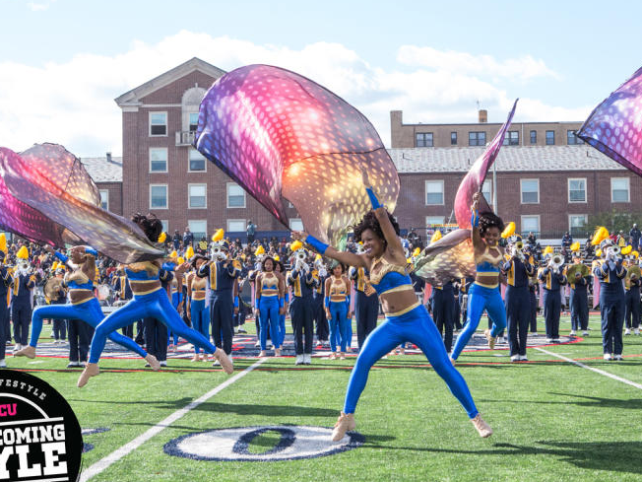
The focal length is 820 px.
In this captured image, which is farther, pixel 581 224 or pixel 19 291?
pixel 581 224

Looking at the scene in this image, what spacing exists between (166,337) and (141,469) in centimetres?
669

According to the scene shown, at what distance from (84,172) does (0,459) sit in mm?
6079

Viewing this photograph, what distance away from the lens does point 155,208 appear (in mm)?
45514

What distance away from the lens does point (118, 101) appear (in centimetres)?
4490

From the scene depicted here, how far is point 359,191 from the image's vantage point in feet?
22.0

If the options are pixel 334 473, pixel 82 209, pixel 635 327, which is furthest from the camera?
pixel 635 327

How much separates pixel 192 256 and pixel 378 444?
9.71 m

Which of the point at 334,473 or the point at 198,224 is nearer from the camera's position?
the point at 334,473

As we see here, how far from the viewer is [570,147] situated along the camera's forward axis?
49.8 m

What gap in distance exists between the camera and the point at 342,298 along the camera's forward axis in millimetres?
13155

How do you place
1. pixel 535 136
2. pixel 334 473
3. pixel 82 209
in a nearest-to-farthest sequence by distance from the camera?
pixel 334 473 < pixel 82 209 < pixel 535 136

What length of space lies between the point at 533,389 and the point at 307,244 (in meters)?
3.69

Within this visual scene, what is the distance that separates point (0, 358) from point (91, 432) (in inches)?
229

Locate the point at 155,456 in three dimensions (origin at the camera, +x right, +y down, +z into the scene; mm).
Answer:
(-1105, 1439, 5594)

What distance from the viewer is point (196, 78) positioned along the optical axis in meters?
44.7

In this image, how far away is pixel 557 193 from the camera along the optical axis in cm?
4655

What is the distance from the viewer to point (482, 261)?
939 cm

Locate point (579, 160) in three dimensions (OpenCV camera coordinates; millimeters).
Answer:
(15261, -4767, 47797)

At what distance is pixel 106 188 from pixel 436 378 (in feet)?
137

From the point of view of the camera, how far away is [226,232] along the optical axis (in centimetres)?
4426

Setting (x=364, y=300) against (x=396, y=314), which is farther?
(x=364, y=300)

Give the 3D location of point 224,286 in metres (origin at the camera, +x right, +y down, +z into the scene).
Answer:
(-1.48, 0.69, 12.74)
